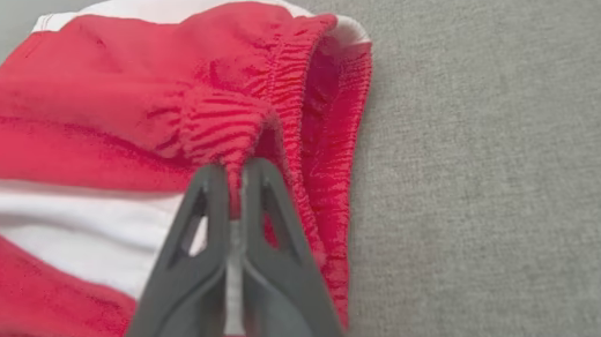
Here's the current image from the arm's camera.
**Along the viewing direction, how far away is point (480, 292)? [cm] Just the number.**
16.6

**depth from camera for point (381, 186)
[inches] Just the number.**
7.8

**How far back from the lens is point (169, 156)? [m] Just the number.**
0.136

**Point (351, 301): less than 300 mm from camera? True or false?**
true

